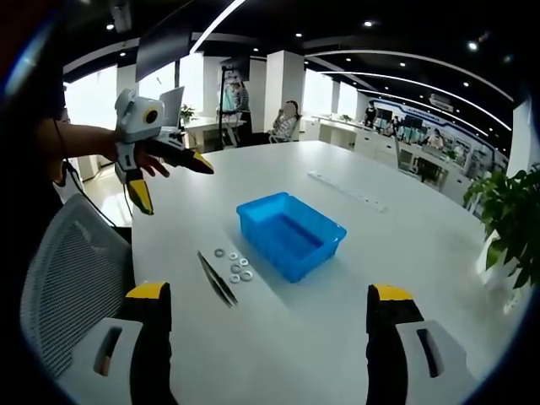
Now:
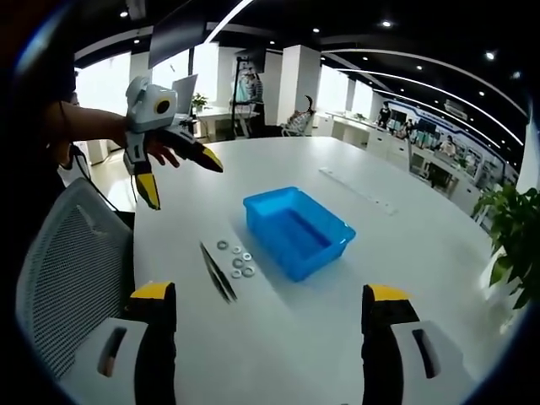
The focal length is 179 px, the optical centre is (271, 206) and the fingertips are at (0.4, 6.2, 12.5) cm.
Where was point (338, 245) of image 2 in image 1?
[331, 245]
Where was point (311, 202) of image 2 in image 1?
[302, 206]
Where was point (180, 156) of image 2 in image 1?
[171, 164]
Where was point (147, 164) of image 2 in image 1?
[138, 172]
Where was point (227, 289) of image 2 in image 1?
[227, 294]
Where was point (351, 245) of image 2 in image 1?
[343, 243]
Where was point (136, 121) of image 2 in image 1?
[126, 131]
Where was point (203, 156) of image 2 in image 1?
[194, 160]
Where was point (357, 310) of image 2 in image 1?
[360, 310]
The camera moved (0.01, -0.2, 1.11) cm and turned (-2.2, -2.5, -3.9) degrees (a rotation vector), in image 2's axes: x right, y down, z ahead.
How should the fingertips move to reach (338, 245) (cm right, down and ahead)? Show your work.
Match in image 1: (331, 245)
Lens distortion: small
With the camera's turn undone = (331, 245) rotated by (2.2, 2.5, 3.9) degrees = (337, 243)
Shift in y = 243 - 245 = -2 px, too small to triangulate
Depth by eye ≈ 23.6 cm
Right of the camera ≈ 9.6 cm
Down from the camera ≈ 5.6 cm
From the fingertips = (right, down, depth) - fingertips = (9.6, 5.6, 23.6) - (0.4, 6.2, 12.5) = (9.2, -0.6, 11.1) cm
Between the fingers? no
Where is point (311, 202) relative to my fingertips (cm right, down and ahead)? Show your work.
Match in image 1: (302, 206)
Lens distortion: small
With the camera's turn undone = (302, 206) rotated by (2.2, 2.5, 3.9) degrees = (310, 201)
Shift in x = 310 - 311 = -1 px, too small to triangulate
Depth by eye ≈ 33.0 cm
Right of the camera ≈ 7.6 cm
Down from the camera ≈ -0.7 cm
From the fingertips = (right, down, depth) - fingertips = (7.6, -0.7, 33.0) - (0.4, 6.2, 12.5) = (7.2, -6.9, 20.5) cm
Between the fingers? no
